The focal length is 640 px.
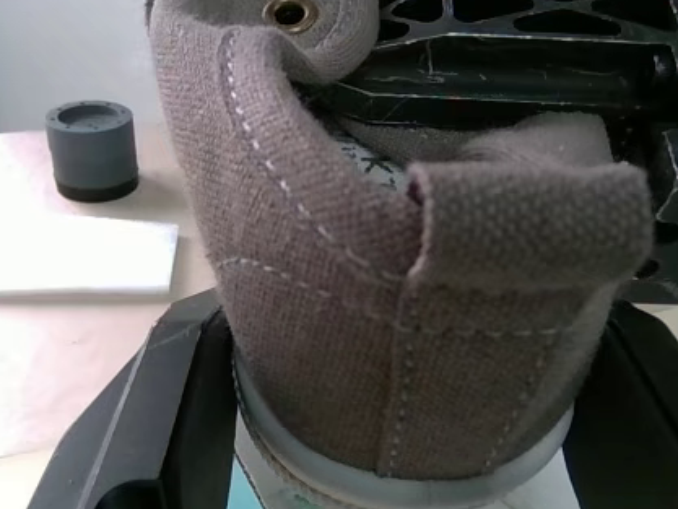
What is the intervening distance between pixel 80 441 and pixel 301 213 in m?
0.04

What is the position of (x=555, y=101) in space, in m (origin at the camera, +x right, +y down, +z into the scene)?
(0.028, -0.019, 0.082)

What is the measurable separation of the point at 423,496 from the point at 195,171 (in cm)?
4.6

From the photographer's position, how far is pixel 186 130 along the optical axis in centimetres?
7.0

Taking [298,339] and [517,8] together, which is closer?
[298,339]

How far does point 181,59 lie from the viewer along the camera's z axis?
7.3 cm

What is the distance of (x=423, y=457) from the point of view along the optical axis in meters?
0.07

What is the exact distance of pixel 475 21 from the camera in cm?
8.5

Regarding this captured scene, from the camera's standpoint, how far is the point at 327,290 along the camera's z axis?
0.200ft

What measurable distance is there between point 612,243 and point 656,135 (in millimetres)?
37

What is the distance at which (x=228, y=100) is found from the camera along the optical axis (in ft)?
0.21

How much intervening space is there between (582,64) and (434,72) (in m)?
0.02

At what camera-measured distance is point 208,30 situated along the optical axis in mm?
73

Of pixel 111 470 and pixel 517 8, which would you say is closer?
pixel 111 470

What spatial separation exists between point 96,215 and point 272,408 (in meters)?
0.33

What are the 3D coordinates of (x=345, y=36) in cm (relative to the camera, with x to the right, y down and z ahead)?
(0.1, -2.8, 8.3)

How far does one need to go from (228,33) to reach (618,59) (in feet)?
0.16

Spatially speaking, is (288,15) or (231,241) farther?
(288,15)

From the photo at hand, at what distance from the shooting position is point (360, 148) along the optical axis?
8.3cm

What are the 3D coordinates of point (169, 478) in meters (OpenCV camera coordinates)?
(-0.017, 0.022, 0.063)

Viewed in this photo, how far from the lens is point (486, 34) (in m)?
0.08
